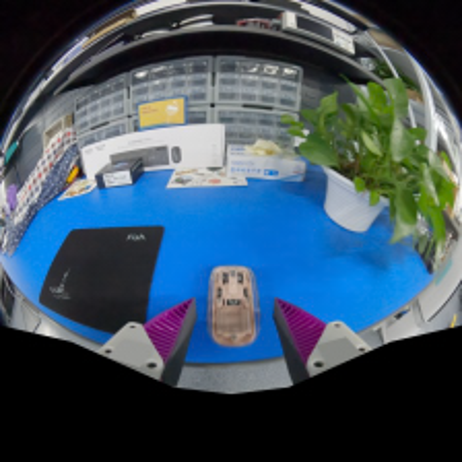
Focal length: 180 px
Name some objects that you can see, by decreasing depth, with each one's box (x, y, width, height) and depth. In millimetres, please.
1. clear plastic drawer cabinet: [214, 105, 79, 41], 523 mm
2. white keyboard box: [80, 124, 145, 55], 490 mm
3. printed paper card: [167, 167, 81, 21], 489 mm
4. clear plastic drawer cabinet: [130, 107, 82, 25], 480 mm
5. clear plastic drawer cabinet: [76, 118, 52, 30], 468 mm
6. white tissue box: [227, 144, 78, 38], 462 mm
7. small black box: [95, 159, 47, 31], 428 mm
8. yellow box: [138, 97, 50, 33], 413 mm
9. black mouse pad: [39, 227, 124, 105], 217 mm

